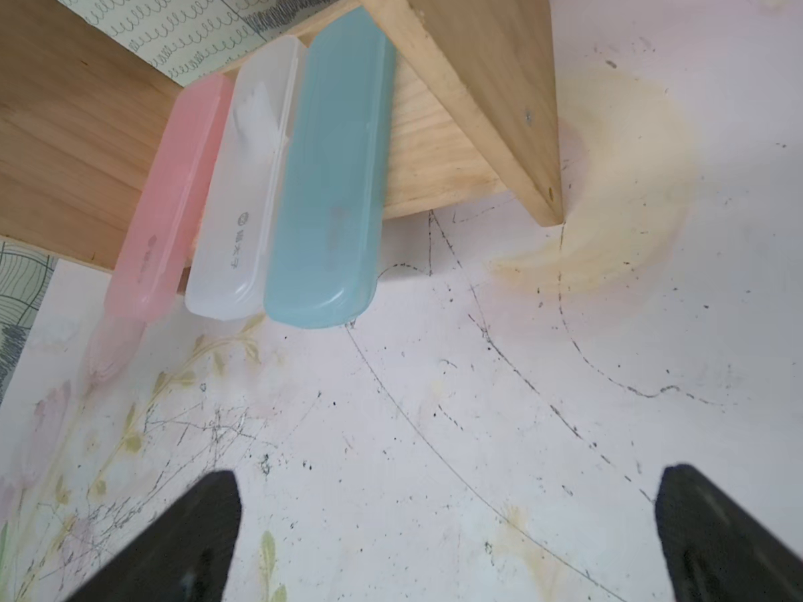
which direction should the gripper slide sideways so it gets closer to the light blue case at 322,279? Return JSON.
Answer: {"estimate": "left"}
Are the jaws located left of the pink case at 152,251 in this frame? Return JSON.
Answer: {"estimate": false}
Moving the pink case at 152,251 so it sits at the light blue case at 322,279: farther from the camera, or closer to the camera? Return JSON.
Answer: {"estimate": "closer"}
